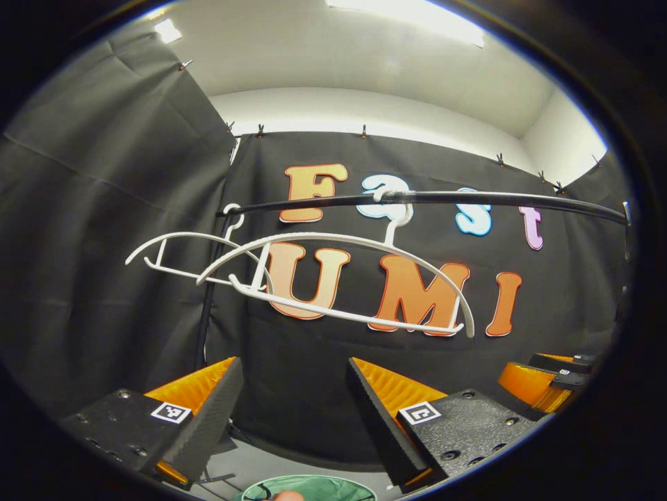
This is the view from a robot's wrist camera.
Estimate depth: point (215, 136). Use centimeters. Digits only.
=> 71.8
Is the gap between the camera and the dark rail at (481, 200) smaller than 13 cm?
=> Nope.
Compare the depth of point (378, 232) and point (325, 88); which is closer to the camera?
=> point (378, 232)
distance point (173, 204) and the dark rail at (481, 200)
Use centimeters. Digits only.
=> 79.5
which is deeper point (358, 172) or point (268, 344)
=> point (358, 172)
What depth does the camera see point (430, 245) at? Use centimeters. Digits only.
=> 74.0
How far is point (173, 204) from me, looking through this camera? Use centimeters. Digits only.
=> 57.9
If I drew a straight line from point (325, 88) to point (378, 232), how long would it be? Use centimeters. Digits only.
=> 163.3
